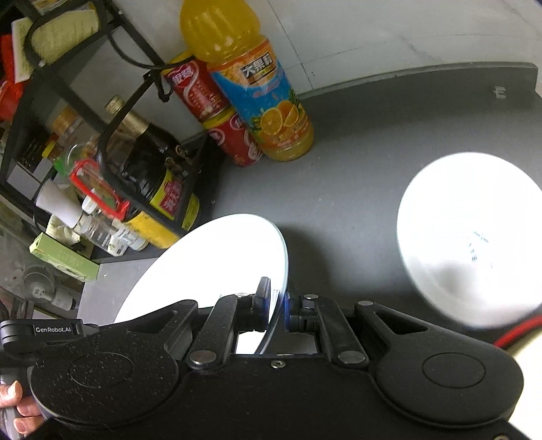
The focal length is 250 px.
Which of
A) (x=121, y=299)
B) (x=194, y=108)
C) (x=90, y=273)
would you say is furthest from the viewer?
(x=90, y=273)

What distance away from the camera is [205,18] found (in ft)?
0.574

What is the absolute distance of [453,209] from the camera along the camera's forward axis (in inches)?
7.79

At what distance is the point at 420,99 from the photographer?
288mm

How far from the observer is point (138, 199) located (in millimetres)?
230

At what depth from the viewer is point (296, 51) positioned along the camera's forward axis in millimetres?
275

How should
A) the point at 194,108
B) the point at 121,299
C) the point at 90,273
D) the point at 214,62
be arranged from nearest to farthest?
the point at 214,62, the point at 194,108, the point at 121,299, the point at 90,273

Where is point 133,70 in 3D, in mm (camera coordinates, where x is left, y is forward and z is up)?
(217, 278, 230)

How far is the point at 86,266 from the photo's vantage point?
414 millimetres

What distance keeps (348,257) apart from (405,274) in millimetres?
60

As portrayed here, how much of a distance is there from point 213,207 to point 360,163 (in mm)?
212

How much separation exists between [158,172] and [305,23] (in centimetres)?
26.0

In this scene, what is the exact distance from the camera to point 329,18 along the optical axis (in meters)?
0.228

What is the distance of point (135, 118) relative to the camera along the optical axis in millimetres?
280

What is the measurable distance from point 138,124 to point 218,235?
221 millimetres

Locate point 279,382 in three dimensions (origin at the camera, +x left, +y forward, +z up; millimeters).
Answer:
(0, 48, -36)

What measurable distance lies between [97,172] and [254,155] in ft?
0.724

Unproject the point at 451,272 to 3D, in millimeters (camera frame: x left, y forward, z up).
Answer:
(-151, 178, -43)

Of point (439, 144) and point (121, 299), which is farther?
point (121, 299)

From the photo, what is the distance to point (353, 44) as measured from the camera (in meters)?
0.254

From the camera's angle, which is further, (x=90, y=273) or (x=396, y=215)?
(x=90, y=273)

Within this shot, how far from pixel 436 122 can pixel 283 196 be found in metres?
0.228

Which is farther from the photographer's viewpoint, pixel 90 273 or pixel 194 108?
pixel 90 273
